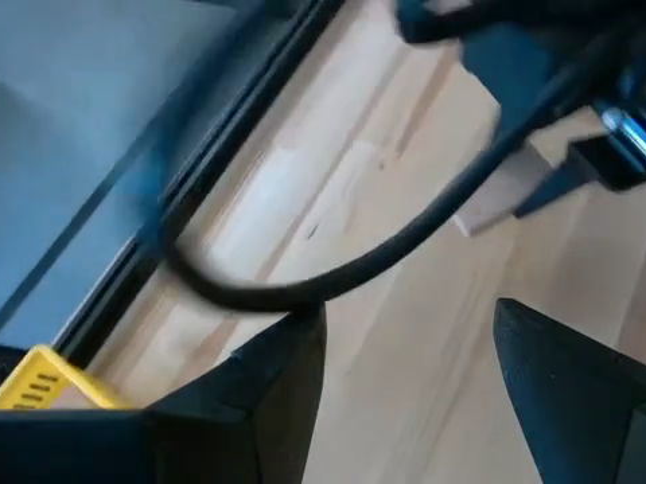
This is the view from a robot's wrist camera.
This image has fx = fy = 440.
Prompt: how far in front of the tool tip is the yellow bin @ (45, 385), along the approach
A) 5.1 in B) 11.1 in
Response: A)

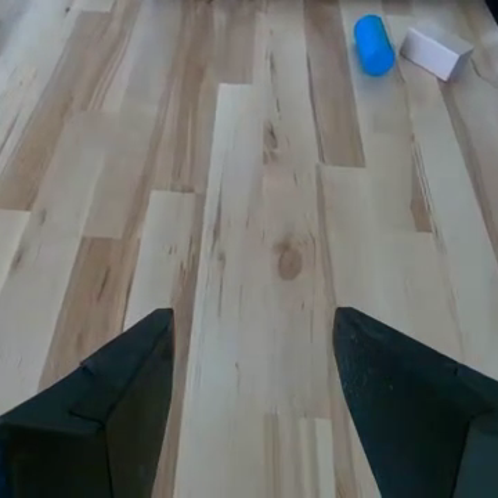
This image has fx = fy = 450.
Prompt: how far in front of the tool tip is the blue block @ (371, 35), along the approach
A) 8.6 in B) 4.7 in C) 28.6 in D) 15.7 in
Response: D)

